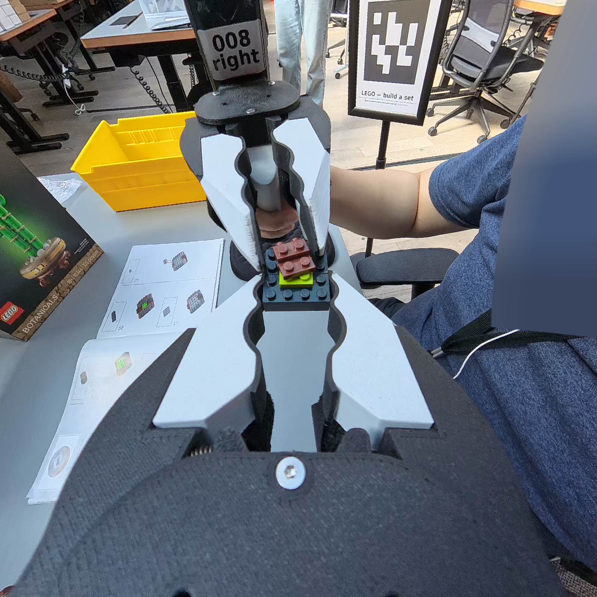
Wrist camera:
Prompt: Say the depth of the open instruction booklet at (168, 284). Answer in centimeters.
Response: 42.8 centimeters

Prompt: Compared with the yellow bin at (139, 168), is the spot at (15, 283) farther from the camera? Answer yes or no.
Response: no

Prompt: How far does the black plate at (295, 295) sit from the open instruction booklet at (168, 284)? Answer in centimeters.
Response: 38.2 centimeters

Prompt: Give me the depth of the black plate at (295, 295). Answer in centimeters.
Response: 11.8 centimeters

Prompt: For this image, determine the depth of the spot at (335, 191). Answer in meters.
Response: 0.313 meters

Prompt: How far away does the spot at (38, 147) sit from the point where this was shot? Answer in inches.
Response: 93.4 inches

